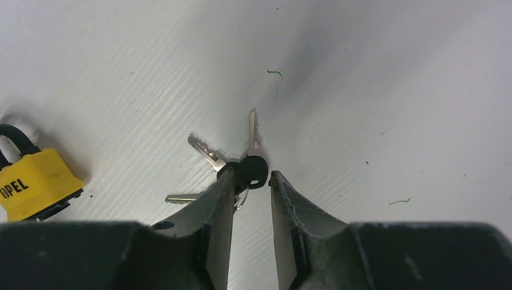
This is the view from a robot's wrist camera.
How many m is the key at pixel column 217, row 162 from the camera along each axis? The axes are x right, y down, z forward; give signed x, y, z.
[-0.027, 0.012, 0.188]
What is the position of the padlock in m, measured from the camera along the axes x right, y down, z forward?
[-0.134, 0.024, 0.162]
